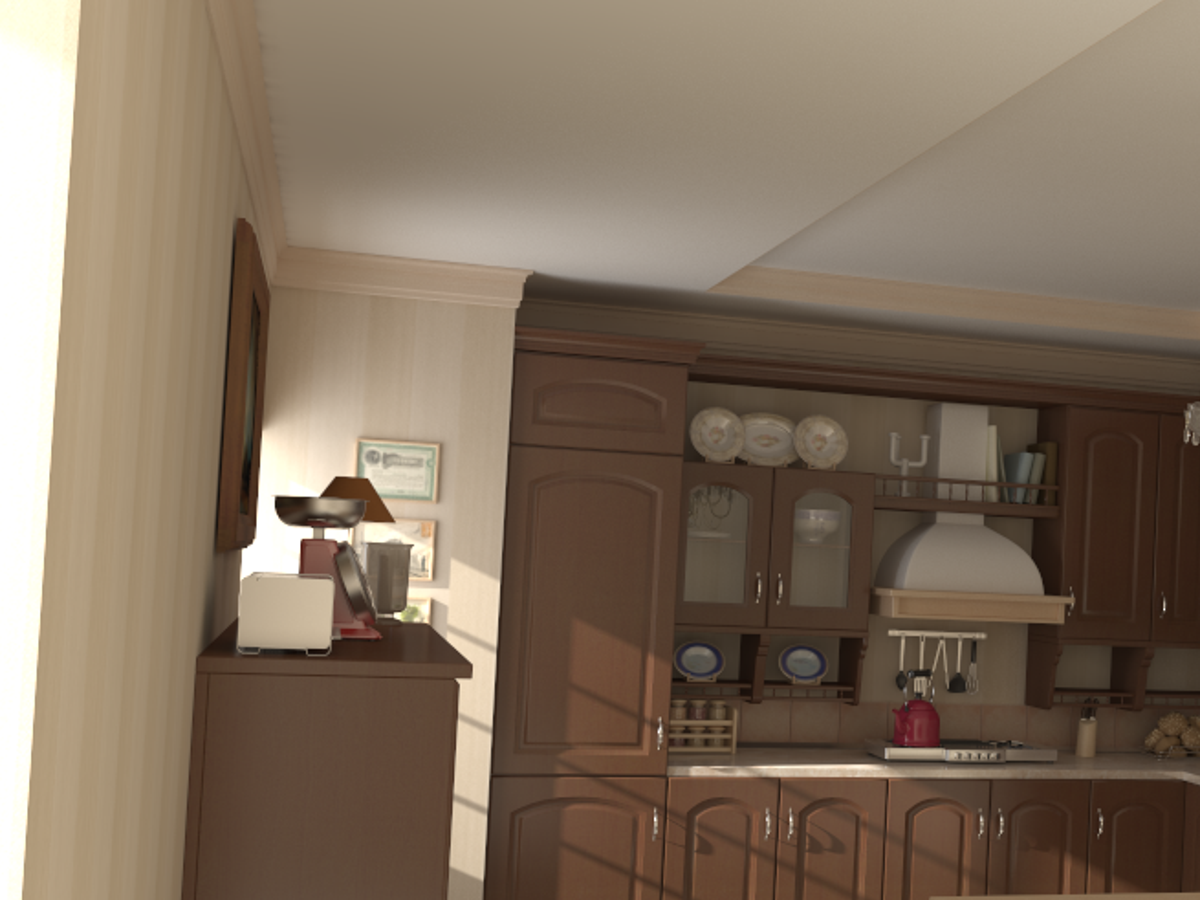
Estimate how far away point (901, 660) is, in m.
6.486
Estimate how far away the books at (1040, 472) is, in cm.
659.0
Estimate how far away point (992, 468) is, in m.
6.503
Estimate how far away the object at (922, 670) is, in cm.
652.1
